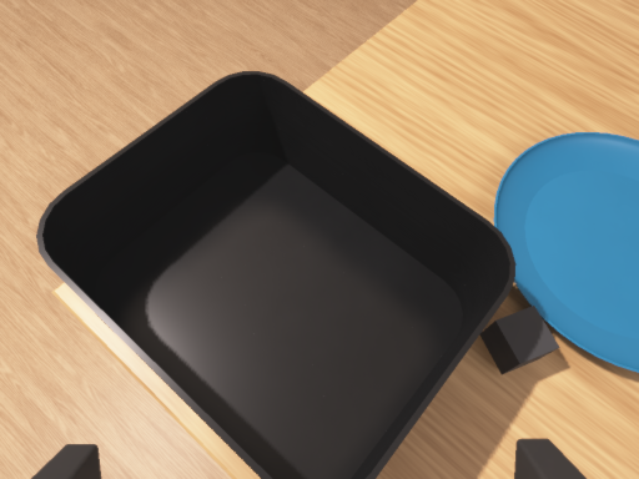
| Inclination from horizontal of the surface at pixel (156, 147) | 90 degrees |
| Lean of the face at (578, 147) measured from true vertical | 64 degrees |
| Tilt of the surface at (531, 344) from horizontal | 0 degrees |
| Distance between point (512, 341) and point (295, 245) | 6 inches |
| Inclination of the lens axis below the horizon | 62 degrees |
